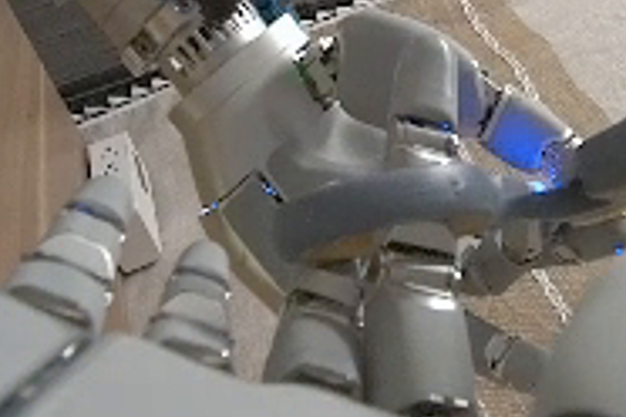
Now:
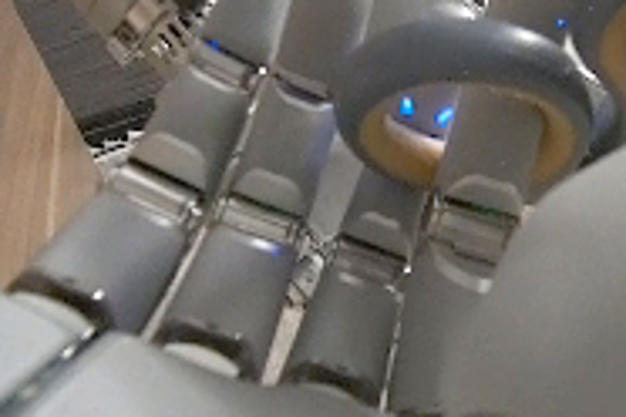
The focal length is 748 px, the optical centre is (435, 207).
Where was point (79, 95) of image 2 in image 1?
[56, 58]
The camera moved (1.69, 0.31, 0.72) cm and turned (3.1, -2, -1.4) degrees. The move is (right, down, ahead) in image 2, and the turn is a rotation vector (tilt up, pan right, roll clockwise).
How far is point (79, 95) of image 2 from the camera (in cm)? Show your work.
Match in image 1: (56, 58)
Lens distortion: small, but non-square pixels can throw off triangulation
Estimated depth ~ 169.9 cm
